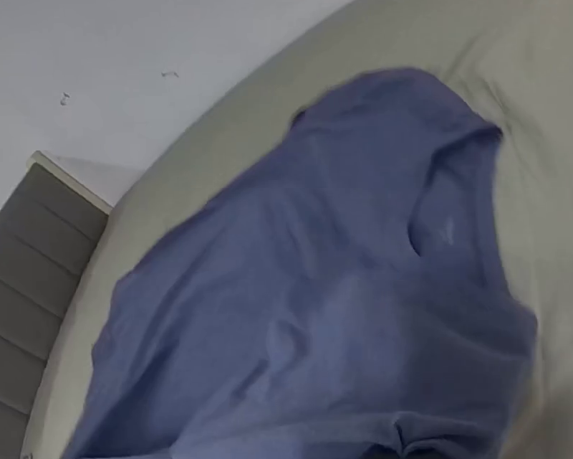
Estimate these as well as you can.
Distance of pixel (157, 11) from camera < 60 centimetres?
No.

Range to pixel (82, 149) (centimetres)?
Around 138 centimetres.

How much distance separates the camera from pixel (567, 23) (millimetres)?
Around 322 millimetres.

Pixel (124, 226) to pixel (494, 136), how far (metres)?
Around 1.01 metres.

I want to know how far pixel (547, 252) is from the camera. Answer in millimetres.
Around 204 millimetres.

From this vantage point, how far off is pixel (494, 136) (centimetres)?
Around 29 centimetres.

